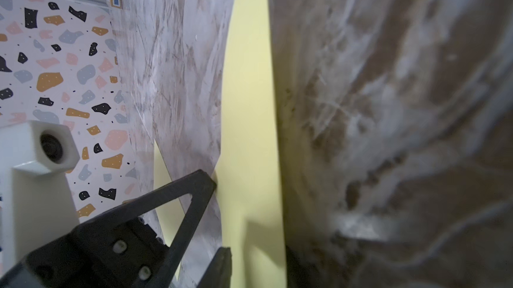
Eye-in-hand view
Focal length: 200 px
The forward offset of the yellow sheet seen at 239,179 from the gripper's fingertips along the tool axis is 33 millimetres.
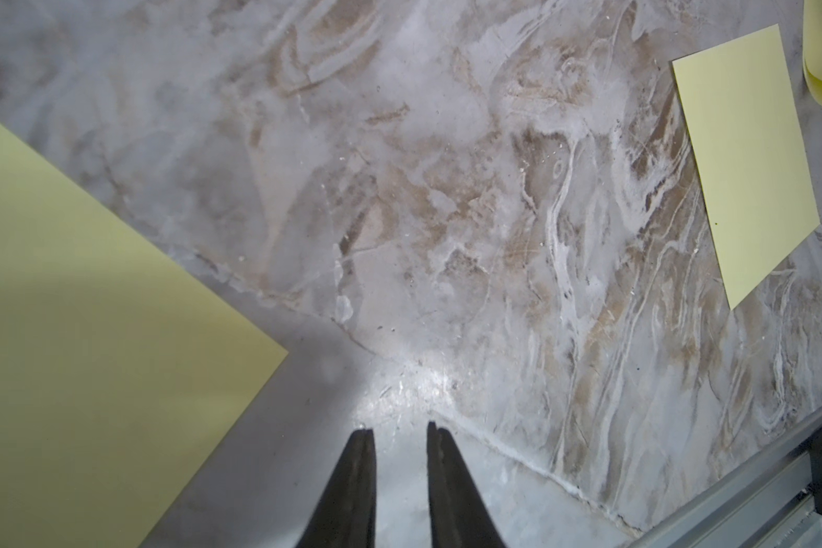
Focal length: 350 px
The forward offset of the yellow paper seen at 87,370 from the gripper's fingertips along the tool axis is 6 millimetres.
